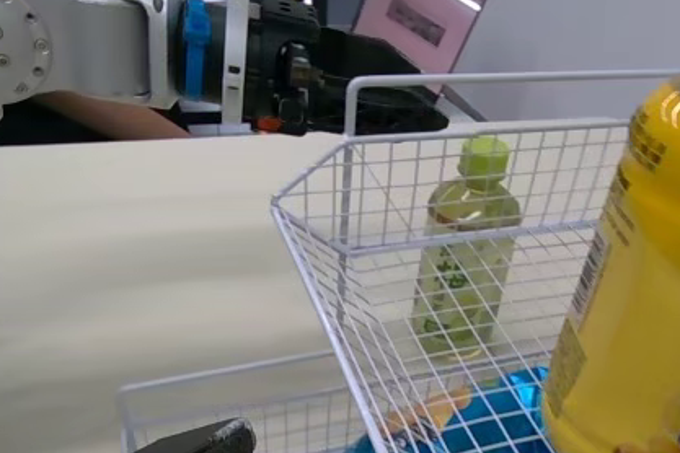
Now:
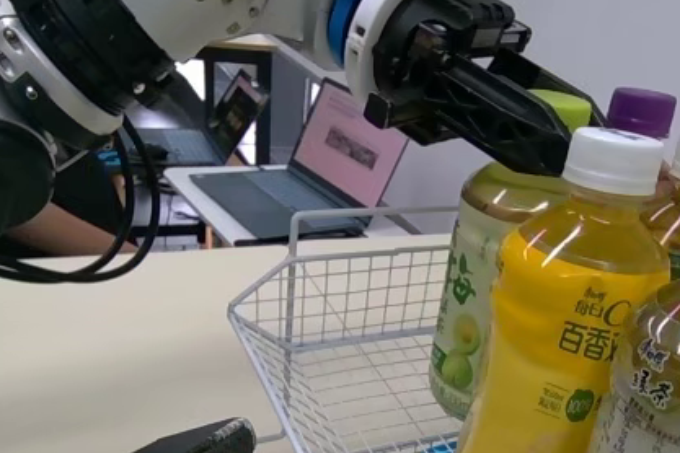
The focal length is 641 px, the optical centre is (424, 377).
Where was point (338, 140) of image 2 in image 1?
[400, 14]
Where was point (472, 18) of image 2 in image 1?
out of view
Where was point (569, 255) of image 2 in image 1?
out of view
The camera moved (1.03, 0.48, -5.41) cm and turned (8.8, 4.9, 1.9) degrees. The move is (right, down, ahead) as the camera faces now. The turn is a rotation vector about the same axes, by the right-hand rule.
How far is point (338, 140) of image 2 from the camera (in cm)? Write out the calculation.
Match in image 1: (400, 14)
Lens distortion: small
With the camera's turn undone = (400, 14) rotated by (-8.8, -4.9, -1.9) degrees = (339, 134)
Shift in y = 134 - 140 = -6 px, too small to triangulate
Estimated depth ≈ 121.2 cm
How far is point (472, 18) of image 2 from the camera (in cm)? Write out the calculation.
Match in image 1: out of view, so can't triangulate
Estimated depth ≈ 24.4 cm
